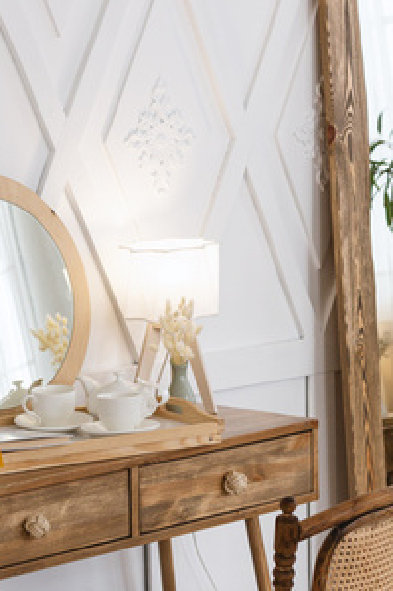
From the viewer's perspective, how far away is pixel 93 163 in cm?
325

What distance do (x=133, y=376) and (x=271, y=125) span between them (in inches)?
27.0

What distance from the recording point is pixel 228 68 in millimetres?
3501

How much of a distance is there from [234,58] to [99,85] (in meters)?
0.40

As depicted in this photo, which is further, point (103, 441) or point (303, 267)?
point (303, 267)

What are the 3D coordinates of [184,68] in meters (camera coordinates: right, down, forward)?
(-0.03, -0.49, 3.42)

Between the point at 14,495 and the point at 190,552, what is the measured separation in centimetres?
96

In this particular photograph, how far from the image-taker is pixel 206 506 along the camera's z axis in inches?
117

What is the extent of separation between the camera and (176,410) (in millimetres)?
3111

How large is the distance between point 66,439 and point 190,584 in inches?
32.6

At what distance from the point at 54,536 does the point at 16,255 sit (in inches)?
24.7

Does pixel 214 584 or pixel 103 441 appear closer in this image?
pixel 103 441

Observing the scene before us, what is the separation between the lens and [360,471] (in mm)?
3711

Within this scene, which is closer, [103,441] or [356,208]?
[103,441]

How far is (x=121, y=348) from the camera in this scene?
333cm

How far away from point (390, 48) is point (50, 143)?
1.01 m

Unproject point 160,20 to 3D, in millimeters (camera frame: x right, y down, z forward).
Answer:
(-76, -584, 3362)

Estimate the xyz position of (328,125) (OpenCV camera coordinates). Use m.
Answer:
(0.31, -0.40, 3.67)

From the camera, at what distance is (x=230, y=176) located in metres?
3.51

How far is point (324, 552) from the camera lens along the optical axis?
7.65ft

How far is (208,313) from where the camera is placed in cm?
321
